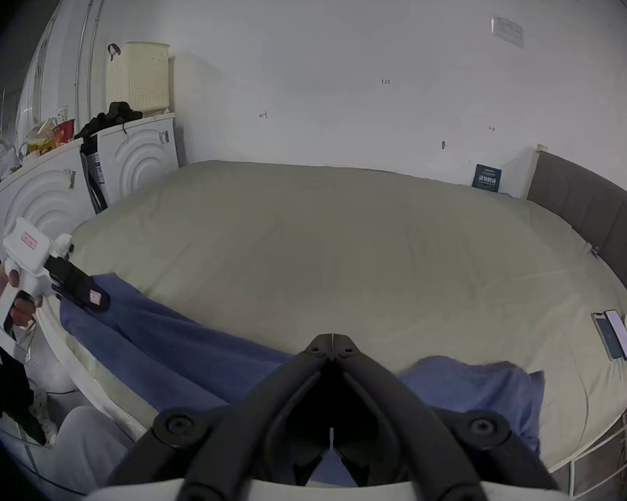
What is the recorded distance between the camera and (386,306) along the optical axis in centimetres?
32.5

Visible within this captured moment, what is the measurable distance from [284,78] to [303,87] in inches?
4.75

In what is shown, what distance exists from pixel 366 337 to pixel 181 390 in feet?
0.79

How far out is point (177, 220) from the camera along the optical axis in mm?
558

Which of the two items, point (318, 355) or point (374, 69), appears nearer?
point (318, 355)

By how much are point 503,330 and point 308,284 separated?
0.34 metres

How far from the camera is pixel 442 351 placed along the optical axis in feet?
0.83

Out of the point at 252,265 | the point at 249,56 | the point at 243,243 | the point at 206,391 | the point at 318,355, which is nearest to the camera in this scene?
the point at 318,355

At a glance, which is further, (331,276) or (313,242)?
(313,242)

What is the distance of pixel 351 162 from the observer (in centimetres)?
110.7

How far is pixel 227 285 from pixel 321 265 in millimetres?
171

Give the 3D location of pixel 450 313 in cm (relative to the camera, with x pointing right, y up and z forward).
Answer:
(22.0, -10.5, 30.3)

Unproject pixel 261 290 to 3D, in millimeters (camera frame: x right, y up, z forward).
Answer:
(-86, -66, 356)

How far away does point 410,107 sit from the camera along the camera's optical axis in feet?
2.85

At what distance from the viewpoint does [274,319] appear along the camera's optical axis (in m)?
0.31

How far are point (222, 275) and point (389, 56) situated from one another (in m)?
1.17

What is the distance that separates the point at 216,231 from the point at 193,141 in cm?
115.0

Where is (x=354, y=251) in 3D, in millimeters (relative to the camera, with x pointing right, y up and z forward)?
(82, -1, 440)

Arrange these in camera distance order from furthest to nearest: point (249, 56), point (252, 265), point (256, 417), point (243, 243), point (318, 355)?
1. point (249, 56)
2. point (243, 243)
3. point (252, 265)
4. point (318, 355)
5. point (256, 417)

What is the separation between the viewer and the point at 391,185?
82.8 cm

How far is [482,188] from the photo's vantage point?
0.97m

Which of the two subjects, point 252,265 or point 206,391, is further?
point 252,265

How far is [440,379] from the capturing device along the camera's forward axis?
0.695ft
